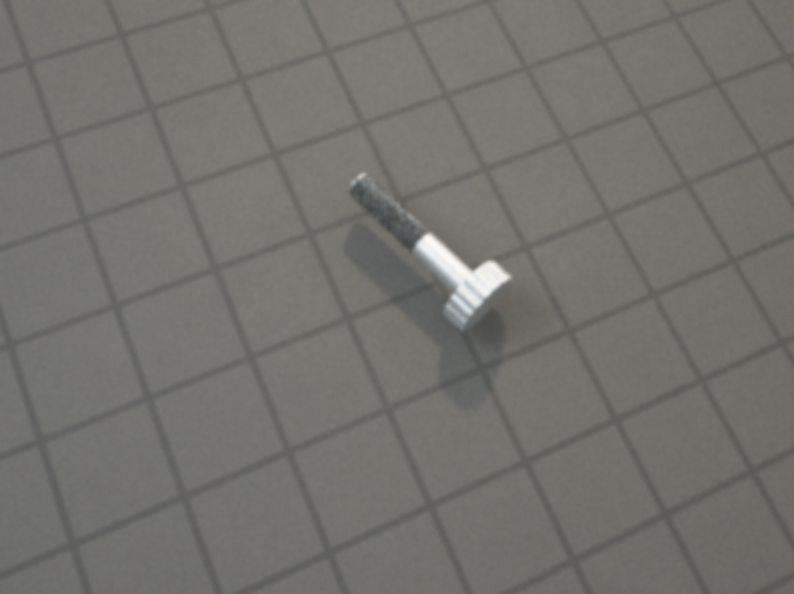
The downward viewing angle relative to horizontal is 69°.
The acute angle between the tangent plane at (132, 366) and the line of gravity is 90°.
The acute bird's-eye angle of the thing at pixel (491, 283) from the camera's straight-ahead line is 46°.
